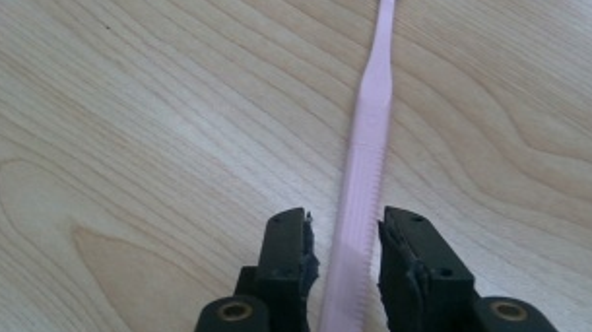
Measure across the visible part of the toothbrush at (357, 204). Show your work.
Real span ≈ 1.2 cm
Opposite edges: (341, 202), (376, 207)
Apparent span = √((376 − 341)² + (207 − 202)²) = 35 px
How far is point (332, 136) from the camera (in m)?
0.152
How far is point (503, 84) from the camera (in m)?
0.156
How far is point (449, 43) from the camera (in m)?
0.163
